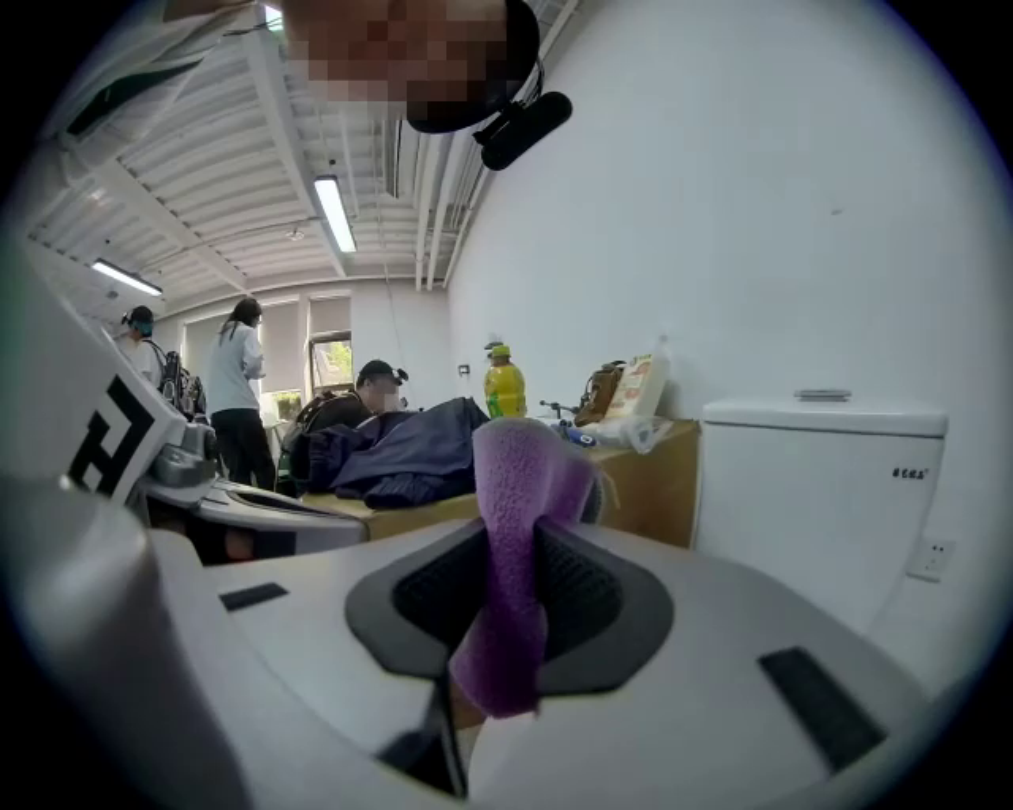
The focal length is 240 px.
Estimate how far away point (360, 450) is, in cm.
35.4
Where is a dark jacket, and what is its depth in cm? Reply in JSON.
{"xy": [402, 459], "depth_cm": 30.0}
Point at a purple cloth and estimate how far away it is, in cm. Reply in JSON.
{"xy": [529, 473], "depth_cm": 10.3}
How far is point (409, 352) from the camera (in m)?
3.239
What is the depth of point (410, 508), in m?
0.259
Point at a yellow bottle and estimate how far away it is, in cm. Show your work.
Pixel: (504, 380)
Endpoints: (484, 382), (523, 379)
Size in the image = √((523 − 484)² + (382 − 379)²) = 39 px
Actual size ≈ 6.3 cm
Distance from the camera = focal length × actual size ÷ size in the image = 240 × 6.3 ÷ 39 = 38.8 cm
